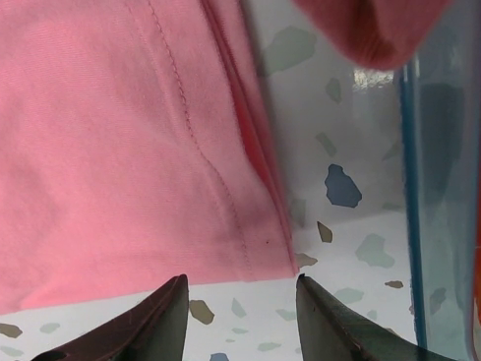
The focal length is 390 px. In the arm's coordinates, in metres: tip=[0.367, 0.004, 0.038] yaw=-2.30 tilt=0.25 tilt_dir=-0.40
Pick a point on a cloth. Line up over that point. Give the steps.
Cloth: at (378, 31)
Where the gripper would land: (246, 247)
Gap right in the picture ~ 0.039 m
Gap up in the picture ~ 0.085 m
Picture right, in the arm's axes = (cos(yaw), sin(yaw)) = (cos(-2.30), sin(-2.30)) = (-0.666, -0.746)
Picture up, in the arm's axes = (-sin(yaw), cos(yaw)) = (0.746, -0.666)
Move = gap right * picture right + gap up * picture up = 0.039 * (-0.666, -0.746) + 0.085 * (0.746, -0.666) = (0.037, -0.086) m
Target = tip + move = (0.367, 0.004) + (0.037, -0.086) = (0.404, -0.082) m
Distance to move = sqrt(0.037**2 + (-0.086)**2) = 0.094 m
Lined up to begin with (within 0.02 m)? 0.094 >= 0.02, so no
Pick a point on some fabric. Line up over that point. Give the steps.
Fabric: at (97, 164)
Where the gripper would land: (246, 247)
Gap right in the picture ~ -0.060 m
Gap up in the picture ~ 0.037 m
Picture right, in the arm's axes = (cos(yaw), sin(yaw)) = (cos(-2.30), sin(-2.30)) = (-0.666, -0.746)
Picture up, in the arm's axes = (-sin(yaw), cos(yaw)) = (0.746, -0.666)
Move = gap right * picture right + gap up * picture up = -0.060 * (-0.666, -0.746) + 0.037 * (0.746, -0.666) = (0.068, 0.020) m
Target = tip + move = (0.367, 0.004) + (0.068, 0.020) = (0.435, 0.024) m
Distance to move = sqrt(0.068**2 + 0.020**2) = 0.071 m
Lined up to begin with (within 0.02 m)? 0.071 >= 0.02, so no
